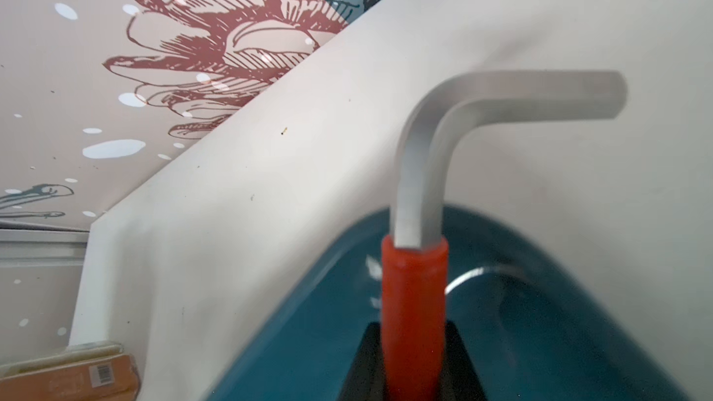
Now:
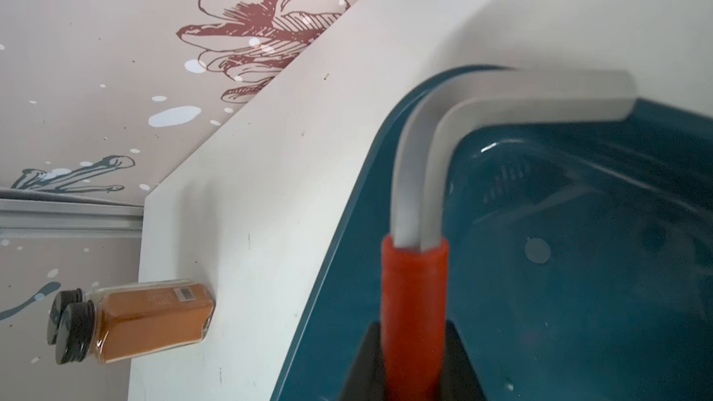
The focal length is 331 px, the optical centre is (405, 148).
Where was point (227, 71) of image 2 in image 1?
[173, 106]
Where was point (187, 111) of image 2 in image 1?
[129, 145]
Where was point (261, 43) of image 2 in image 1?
[212, 79]
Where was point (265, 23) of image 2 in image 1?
[214, 58]
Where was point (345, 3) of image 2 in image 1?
[313, 43]
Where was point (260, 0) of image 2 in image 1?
[205, 33]
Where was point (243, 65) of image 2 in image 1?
[192, 101]
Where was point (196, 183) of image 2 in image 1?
[139, 223]
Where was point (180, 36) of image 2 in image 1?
[108, 67]
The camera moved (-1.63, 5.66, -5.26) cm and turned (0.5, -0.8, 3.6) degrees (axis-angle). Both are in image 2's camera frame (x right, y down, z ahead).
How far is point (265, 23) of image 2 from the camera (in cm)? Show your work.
Same point in image 1: (214, 58)
Lens distortion: small, but non-square pixels can throw off triangulation
Depth by eye ≈ 31.6 cm
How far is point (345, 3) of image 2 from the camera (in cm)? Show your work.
Same point in image 1: (313, 43)
Lens distortion: small, but non-square pixels can throw off triangulation
Depth by eye ≈ 31.2 cm
